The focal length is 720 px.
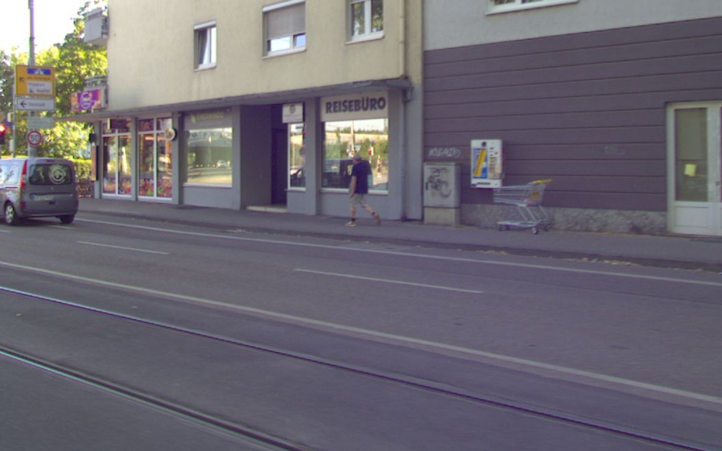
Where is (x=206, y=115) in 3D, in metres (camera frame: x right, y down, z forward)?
(-4.90, -3.36, 22.05)

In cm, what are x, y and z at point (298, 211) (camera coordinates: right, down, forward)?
(-176, -36, 2001)

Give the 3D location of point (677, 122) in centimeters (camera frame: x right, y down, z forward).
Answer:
(583, -190, 1399)

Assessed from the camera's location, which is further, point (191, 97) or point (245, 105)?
point (191, 97)

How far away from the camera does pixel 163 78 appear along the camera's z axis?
2434 centimetres

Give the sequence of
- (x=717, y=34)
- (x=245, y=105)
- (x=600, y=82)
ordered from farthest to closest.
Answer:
(x=245, y=105)
(x=600, y=82)
(x=717, y=34)

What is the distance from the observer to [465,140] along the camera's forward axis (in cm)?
1627

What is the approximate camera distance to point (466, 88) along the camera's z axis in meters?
16.1

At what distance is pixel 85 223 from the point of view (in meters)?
22.4

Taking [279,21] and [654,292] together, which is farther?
[279,21]

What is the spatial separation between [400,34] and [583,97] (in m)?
4.53

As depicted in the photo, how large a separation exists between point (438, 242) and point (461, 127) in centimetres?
276

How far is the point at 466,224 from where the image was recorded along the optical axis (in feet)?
53.8

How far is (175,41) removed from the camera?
934 inches

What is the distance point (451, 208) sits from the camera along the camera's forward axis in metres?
16.2

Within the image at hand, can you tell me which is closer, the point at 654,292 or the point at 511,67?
the point at 654,292

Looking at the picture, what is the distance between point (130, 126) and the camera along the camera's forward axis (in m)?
26.2

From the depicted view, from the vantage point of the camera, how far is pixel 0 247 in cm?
1460

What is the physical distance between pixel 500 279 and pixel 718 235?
507 centimetres

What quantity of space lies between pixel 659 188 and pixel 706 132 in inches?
50.2

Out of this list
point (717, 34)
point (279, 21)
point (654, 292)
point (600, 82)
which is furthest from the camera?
point (279, 21)

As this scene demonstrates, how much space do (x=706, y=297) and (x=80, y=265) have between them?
932cm

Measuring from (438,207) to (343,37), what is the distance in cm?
525
